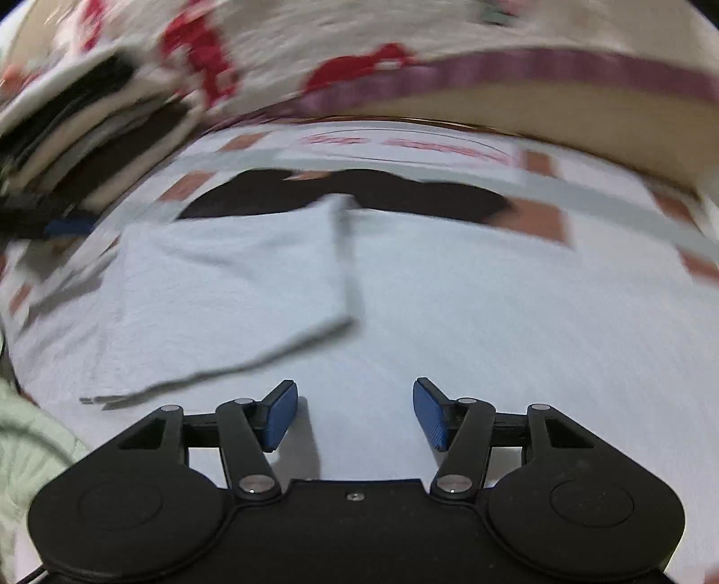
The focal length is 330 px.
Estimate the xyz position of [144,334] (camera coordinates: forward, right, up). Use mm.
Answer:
(221, -162, -18)

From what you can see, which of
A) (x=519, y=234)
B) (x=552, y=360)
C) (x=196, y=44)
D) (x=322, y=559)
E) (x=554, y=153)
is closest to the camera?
(x=322, y=559)

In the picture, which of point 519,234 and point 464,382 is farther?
point 519,234

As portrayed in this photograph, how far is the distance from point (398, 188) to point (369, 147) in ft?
0.360

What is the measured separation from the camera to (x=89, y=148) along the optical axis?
324 mm

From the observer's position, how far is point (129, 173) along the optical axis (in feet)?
1.353

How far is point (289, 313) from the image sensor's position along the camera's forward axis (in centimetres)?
21.2

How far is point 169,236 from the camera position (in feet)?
0.974

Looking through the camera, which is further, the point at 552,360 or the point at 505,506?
the point at 552,360

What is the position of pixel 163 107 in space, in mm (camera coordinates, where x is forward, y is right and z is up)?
(431, -332, 355)

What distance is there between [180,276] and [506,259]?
25.9 cm

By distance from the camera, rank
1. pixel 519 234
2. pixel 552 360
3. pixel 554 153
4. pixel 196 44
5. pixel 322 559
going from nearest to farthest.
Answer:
pixel 322 559 < pixel 552 360 < pixel 519 234 < pixel 554 153 < pixel 196 44

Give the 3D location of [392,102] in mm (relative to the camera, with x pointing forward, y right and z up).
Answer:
(400, 54, 292)

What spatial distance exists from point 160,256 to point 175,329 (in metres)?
0.106

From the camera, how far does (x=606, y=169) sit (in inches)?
11.77

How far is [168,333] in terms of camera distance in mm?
218

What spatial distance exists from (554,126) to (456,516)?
0.462 metres

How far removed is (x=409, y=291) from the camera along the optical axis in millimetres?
216

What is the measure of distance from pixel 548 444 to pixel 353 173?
317 millimetres

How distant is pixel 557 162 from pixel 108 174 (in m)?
0.620

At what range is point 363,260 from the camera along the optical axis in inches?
9.47

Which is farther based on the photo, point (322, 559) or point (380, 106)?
point (380, 106)

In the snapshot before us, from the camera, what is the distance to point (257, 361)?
0.197 meters
